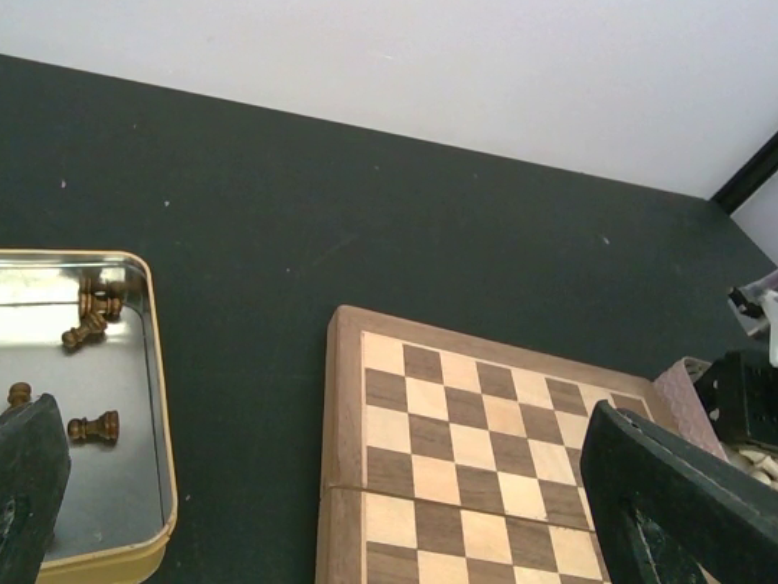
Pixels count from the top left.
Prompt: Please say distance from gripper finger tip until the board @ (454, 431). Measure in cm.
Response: 31.6 cm

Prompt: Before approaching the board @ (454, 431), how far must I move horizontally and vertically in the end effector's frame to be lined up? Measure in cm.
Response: right 8.5 cm, down 21.0 cm

